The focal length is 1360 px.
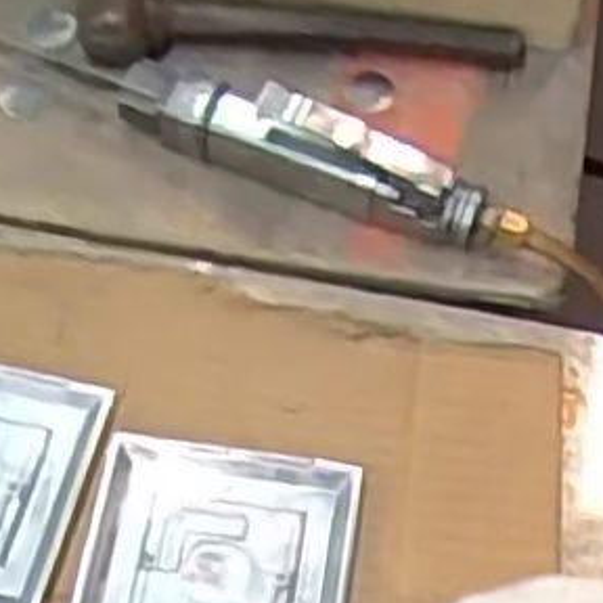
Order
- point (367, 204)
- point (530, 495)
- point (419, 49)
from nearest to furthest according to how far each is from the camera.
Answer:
1. point (530, 495)
2. point (367, 204)
3. point (419, 49)

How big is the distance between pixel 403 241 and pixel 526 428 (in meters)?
0.094

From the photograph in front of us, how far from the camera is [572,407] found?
1.659ft

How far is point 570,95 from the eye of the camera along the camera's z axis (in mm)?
586

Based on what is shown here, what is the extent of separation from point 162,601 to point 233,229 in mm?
168

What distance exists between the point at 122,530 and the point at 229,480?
41mm

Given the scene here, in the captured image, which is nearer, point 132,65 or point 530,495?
point 530,495

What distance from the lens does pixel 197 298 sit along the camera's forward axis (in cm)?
53.5

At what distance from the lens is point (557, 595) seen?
14.22 inches

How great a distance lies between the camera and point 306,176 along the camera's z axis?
55.1 centimetres

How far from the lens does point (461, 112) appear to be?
23.42 inches

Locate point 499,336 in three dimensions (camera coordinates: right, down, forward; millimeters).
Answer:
(76, 13, 519)

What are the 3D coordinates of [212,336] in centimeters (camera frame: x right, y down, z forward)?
(-3.4, 1.3, 52.4)

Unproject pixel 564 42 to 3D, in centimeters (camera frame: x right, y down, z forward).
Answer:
(11.4, -11.2, 59.0)

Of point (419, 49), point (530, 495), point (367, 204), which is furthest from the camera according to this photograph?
point (419, 49)

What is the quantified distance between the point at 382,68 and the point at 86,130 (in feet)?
0.435

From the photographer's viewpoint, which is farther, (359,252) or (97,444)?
(359,252)

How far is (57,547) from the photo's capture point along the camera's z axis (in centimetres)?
46.9

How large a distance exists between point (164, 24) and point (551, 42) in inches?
6.67

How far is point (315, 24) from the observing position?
603 mm

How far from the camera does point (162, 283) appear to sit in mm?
544

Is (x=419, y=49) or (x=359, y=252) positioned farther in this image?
(x=419, y=49)

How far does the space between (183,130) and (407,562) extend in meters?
0.204
